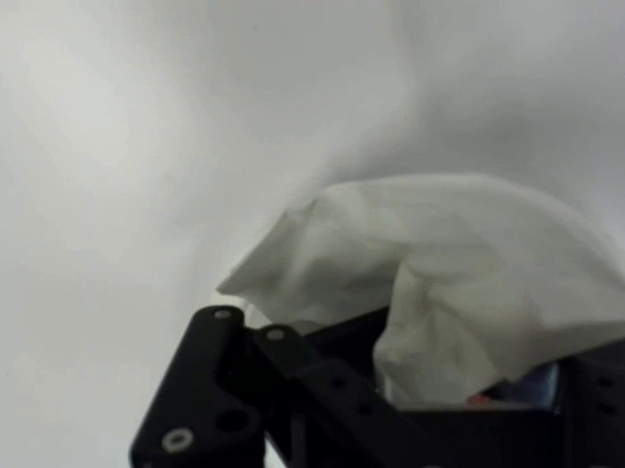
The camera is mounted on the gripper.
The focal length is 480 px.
From the viewpoint of this photo, the point at column 327, row 190 is 14.7 cm away.
From the viewpoint of this photo, the white napkin at pixel column 458, row 260 is 13.1 cm away.
From the viewpoint of this photo, the point at column 444, row 195 is 13.9 cm away.
From the viewpoint of this photo, the point at column 412, row 262 is 13.5 cm away.
From the viewpoint of this photo, the point at column 163, row 397 is 9.2 cm away.
From the viewpoint of this photo, the point at column 432, row 23 is 12.7 cm away.
The real-world distance between the point at column 163, row 397 and the white napkin at pixel column 458, row 260 is approximately 8.3 cm.
